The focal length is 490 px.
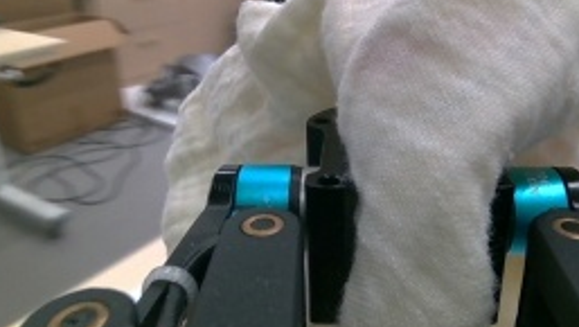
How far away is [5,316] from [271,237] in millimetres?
1593

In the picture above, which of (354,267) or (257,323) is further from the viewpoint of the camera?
(354,267)

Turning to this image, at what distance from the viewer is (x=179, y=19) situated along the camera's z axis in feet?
10.251

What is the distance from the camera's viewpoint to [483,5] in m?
0.073

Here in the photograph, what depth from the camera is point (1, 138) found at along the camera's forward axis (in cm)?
236.5

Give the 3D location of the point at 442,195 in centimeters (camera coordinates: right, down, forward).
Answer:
(2.3, 0.5, 7.1)

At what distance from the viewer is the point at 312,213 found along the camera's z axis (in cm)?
8.1

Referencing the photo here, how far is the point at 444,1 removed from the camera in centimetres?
7.4

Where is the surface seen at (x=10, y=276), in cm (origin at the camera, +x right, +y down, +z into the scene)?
(-82.1, 33.0, 156.6)

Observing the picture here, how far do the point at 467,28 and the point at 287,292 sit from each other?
0.048 m

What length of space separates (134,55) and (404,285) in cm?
310.4

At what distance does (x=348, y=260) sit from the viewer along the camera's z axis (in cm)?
8.2

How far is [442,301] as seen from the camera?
0.072 m

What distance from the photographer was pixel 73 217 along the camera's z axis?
1840mm

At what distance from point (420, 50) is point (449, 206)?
25 millimetres

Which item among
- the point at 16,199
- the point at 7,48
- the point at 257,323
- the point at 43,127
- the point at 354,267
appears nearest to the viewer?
the point at 257,323

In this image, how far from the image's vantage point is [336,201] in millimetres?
79

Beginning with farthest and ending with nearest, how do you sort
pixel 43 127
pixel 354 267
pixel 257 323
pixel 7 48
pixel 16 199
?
pixel 43 127, pixel 16 199, pixel 7 48, pixel 354 267, pixel 257 323

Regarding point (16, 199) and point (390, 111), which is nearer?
point (390, 111)

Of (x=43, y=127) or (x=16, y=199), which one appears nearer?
(x=16, y=199)

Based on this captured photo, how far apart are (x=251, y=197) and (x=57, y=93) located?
2.474 m

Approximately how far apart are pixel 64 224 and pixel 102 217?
12.1cm

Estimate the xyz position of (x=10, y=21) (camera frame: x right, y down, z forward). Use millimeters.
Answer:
(-1287, -662, 2357)
